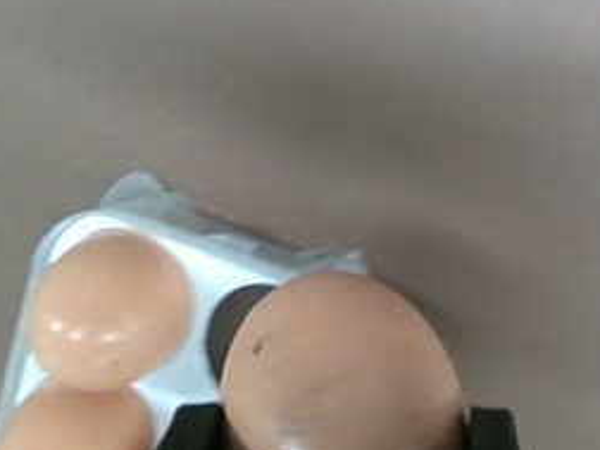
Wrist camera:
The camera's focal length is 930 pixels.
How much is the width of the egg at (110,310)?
0.044 m
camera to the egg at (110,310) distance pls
0.246 m
